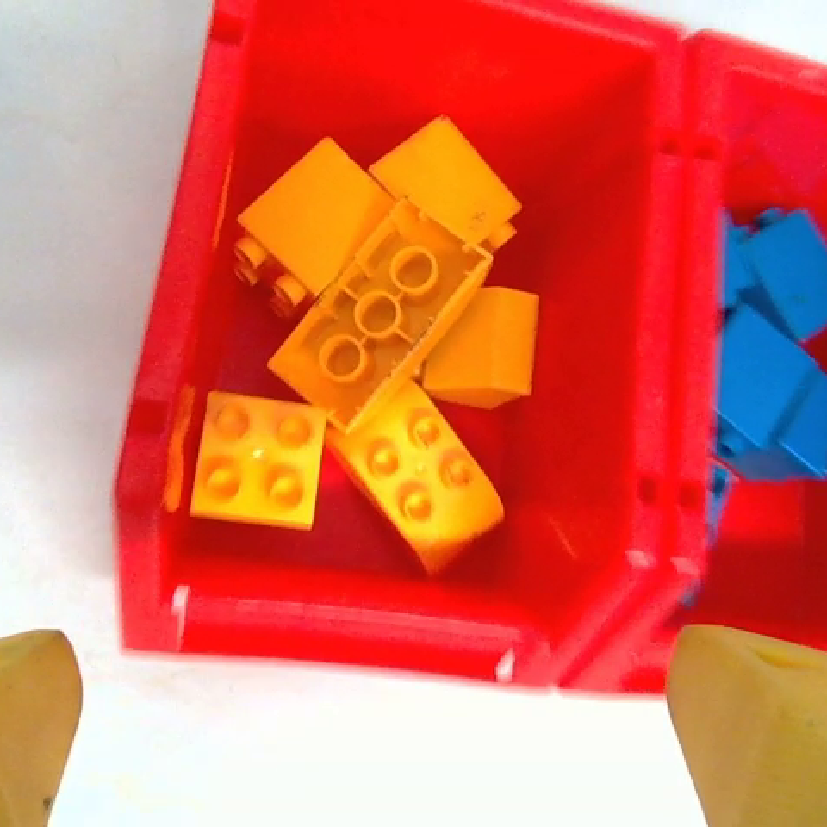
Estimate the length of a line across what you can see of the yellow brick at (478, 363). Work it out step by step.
Real span ≈ 3.6 cm
Edges: (475, 405), (486, 288)
Apparent span = √((486 − 475)² + (405 − 288)²) = 118 px
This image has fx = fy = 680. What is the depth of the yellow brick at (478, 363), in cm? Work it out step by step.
Distance from the camera = focal length × real span ÷ apparent span = 680 × 3.6 ÷ 118 = 20.7 cm
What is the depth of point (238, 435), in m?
0.176
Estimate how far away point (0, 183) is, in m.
0.215
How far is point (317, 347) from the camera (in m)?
0.195
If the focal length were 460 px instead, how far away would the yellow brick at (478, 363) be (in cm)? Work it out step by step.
Distance from the camera = focal length × real span ÷ apparent span = 460 × 3.6 ÷ 118 = 14.0 cm
